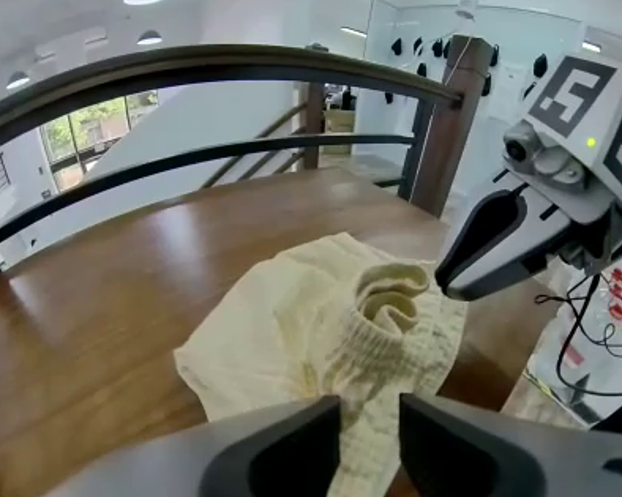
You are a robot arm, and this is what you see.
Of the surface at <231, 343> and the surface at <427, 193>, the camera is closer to the surface at <231, 343>.
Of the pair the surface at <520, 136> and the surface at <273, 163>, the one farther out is the surface at <273, 163>.
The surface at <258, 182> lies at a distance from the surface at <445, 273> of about four hundred fifty-five millimetres.
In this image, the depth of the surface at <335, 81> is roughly five hundred eighty-three millimetres.
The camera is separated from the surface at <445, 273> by one hundred sixty-seven millimetres.
